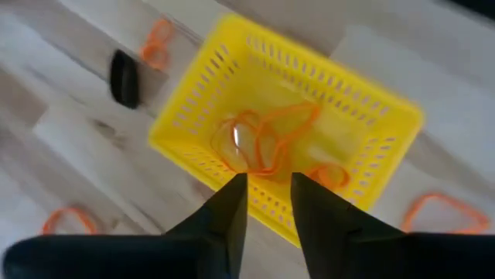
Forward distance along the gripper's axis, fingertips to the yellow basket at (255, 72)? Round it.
0.14 meters
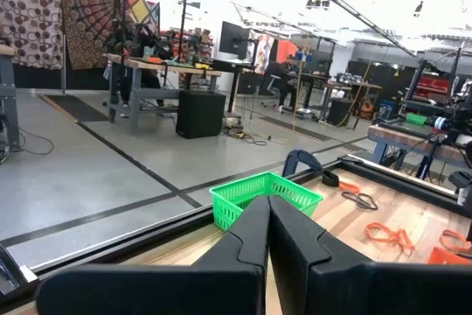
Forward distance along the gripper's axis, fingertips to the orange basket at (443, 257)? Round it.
0.20 meters
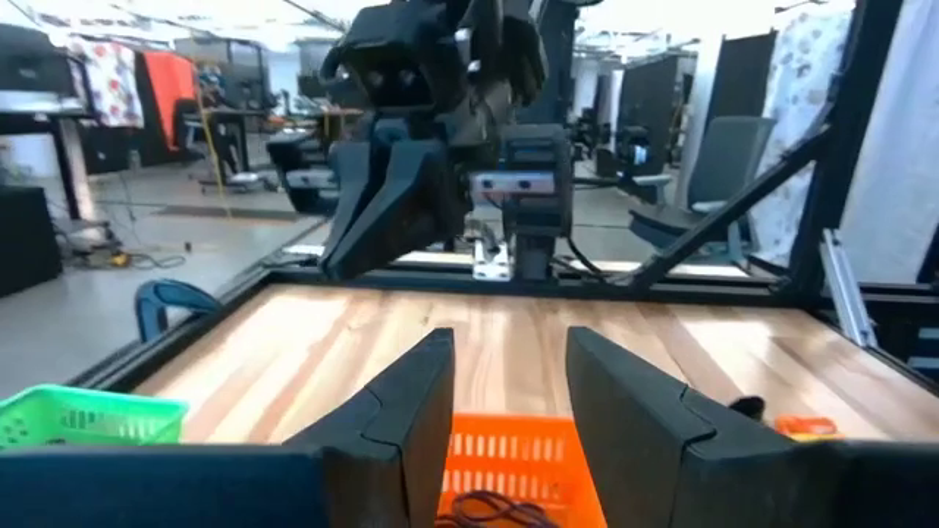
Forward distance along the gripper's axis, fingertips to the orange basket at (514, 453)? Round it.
0.14 meters
